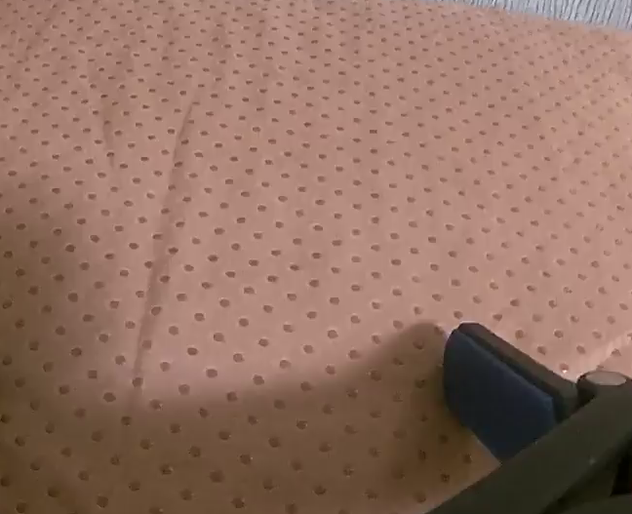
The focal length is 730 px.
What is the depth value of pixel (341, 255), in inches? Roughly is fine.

That's 7 in.

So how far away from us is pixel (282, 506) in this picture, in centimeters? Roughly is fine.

I'd say 14 cm.

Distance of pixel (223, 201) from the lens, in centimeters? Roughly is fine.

I'd say 19 cm.

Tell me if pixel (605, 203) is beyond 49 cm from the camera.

no

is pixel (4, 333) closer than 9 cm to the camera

no

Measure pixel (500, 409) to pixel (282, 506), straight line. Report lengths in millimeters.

The distance is about 45 mm.

